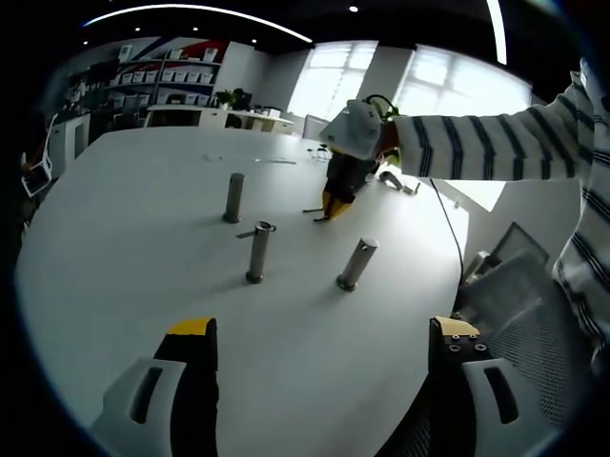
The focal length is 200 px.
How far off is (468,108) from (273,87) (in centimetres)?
434.8

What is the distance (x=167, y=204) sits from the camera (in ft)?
0.766

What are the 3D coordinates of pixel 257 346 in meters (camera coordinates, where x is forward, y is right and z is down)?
(0.137, -0.049, 0.090)

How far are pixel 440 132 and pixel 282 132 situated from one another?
10.751 ft

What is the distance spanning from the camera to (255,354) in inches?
5.11

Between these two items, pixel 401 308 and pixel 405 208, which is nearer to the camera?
pixel 401 308

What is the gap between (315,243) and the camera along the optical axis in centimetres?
28.5

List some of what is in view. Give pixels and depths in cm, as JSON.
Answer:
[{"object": "striped sleeve", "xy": [477, 143], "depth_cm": 20.1}]

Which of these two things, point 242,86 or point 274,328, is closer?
point 274,328

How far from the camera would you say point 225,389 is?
0.096 m

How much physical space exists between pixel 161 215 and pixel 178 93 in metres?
5.176

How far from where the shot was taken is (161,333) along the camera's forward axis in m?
0.106

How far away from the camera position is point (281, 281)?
0.673 ft

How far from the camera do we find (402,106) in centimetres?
216.0

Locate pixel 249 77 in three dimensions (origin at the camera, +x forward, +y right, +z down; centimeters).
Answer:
(381.1, -181.1, -401.0)

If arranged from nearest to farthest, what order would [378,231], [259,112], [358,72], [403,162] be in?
[403,162], [378,231], [358,72], [259,112]

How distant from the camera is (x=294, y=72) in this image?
3.432 metres

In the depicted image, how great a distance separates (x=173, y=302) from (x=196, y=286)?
0.029 metres
